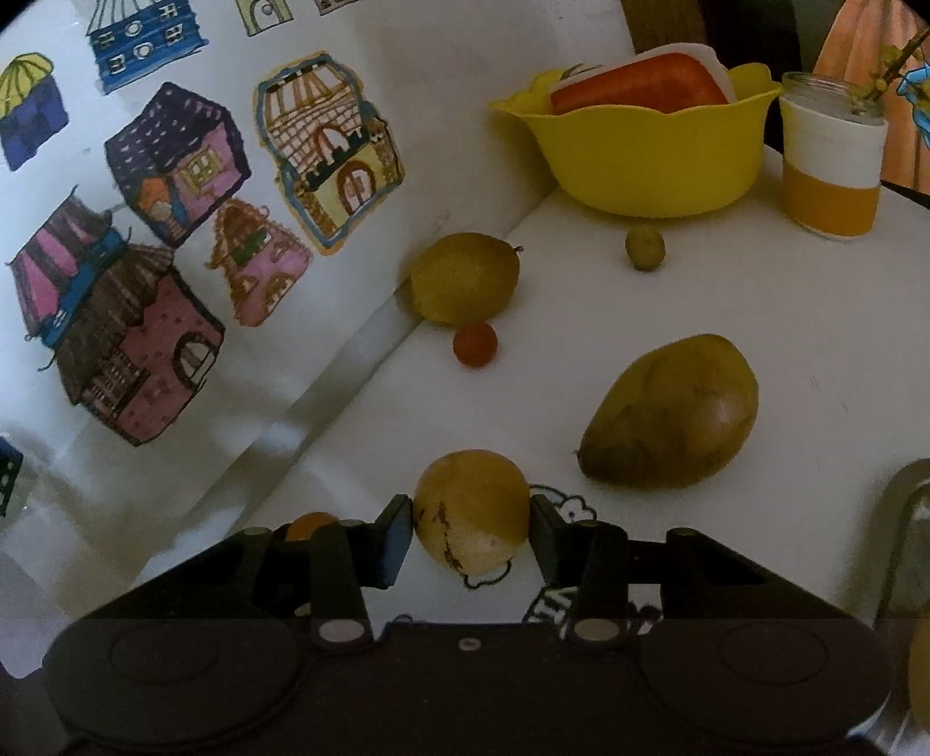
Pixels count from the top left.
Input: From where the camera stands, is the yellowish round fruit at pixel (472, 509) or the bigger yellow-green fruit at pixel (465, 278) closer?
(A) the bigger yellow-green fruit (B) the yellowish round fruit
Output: B
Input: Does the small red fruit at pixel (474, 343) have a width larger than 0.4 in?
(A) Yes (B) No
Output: A
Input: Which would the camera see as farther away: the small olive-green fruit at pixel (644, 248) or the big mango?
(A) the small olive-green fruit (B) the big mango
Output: A
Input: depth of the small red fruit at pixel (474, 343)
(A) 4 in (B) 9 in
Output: B
